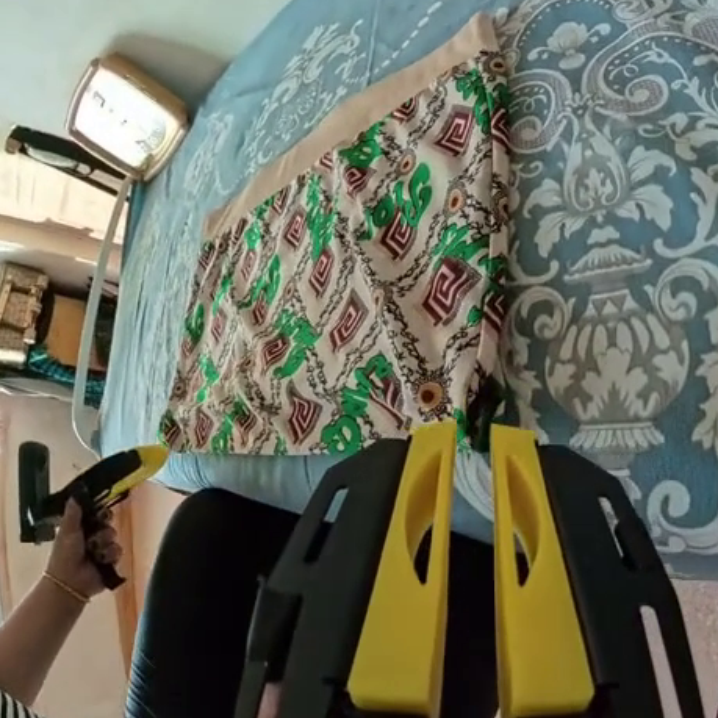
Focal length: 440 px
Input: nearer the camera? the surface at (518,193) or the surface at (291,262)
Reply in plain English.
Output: Going with the surface at (518,193).
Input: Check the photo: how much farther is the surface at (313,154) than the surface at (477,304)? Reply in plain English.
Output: 30.3 cm, approximately.
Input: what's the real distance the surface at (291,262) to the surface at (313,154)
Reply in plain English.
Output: I'd say 16.8 cm.
